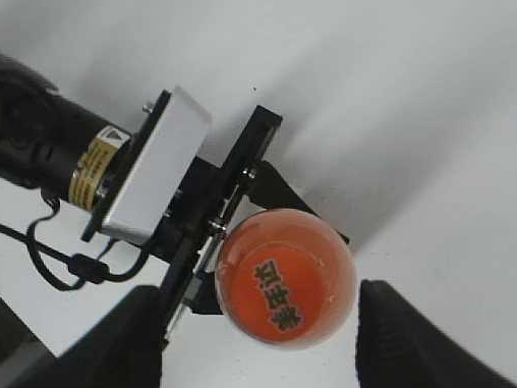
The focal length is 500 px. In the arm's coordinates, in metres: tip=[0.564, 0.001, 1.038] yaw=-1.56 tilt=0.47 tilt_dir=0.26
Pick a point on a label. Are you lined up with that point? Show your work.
Label: at (96, 159)
Going straight down, the gripper lands at: (273, 302)
Error right in the image ≈ -0.111 m
Error up in the image ≈ 0.062 m
Image right, in the arm's axes = (cos(yaw), sin(yaw)) = (cos(-1.56), sin(-1.56)) = (0.011, -1.000)
Image up, in the arm's axes = (-sin(yaw), cos(yaw)) = (1.000, 0.011)
Move = error right · image right + error up · image up = -0.111 · (0.011, -1.000) + 0.062 · (1.000, 0.011) = (0.061, 0.112) m
Target = tip + move = (0.564, 0.001) + (0.061, 0.112) = (0.625, 0.113) m
Length of the move = √(0.061² + 0.112²) = 0.128 m
Lined up (within 0.02 m)? 0.128 ≥ 0.02, so no
